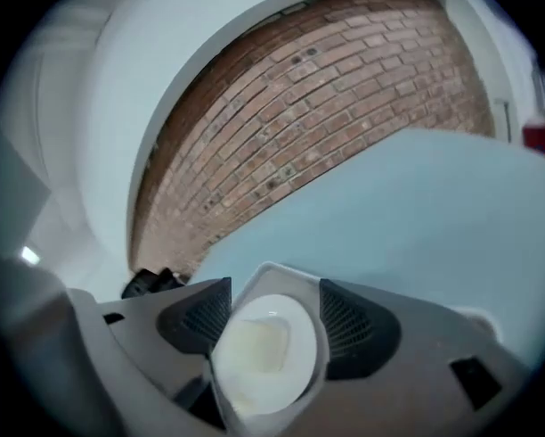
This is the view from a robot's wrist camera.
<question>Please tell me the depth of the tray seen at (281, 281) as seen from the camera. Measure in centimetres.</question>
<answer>21.5 cm or so.</answer>
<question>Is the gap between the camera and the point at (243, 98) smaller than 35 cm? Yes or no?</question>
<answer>no</answer>
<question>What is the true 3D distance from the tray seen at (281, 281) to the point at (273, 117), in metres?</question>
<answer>It comes to 0.570 m.</answer>
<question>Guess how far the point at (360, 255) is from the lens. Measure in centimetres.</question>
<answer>Depth: 16.4 cm.</answer>
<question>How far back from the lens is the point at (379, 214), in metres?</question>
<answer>Somewhere near 0.193 m.</answer>
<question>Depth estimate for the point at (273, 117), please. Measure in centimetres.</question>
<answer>About 46.7 cm.</answer>
